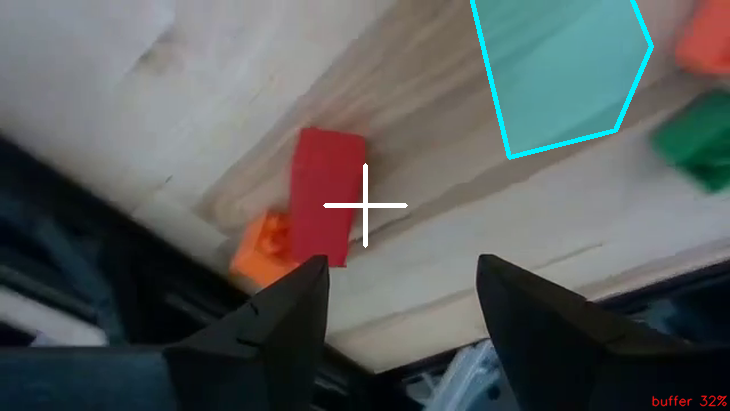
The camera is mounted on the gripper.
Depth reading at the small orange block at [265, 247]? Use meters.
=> Approx. 0.189 m
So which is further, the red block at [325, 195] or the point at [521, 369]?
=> The red block at [325, 195]
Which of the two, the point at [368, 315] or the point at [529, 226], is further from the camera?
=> The point at [368, 315]
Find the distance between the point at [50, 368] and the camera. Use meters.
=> Approx. 0.036 m
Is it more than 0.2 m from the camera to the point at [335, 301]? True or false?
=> True
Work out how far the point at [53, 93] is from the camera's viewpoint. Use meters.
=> Approx. 0.170 m
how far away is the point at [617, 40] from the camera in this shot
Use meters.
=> Approx. 0.146 m
